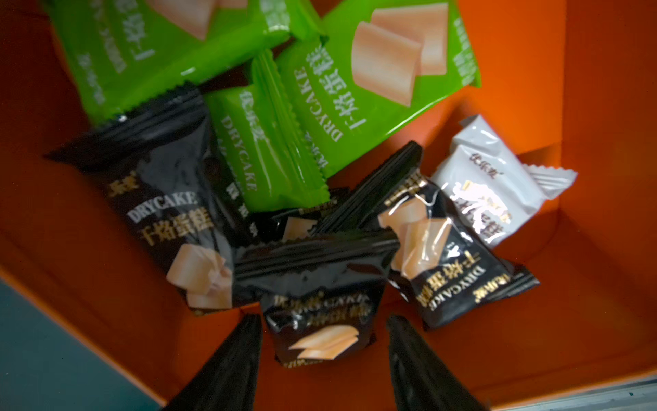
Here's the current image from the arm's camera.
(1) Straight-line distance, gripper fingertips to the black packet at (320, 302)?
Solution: roughly 1.7 cm
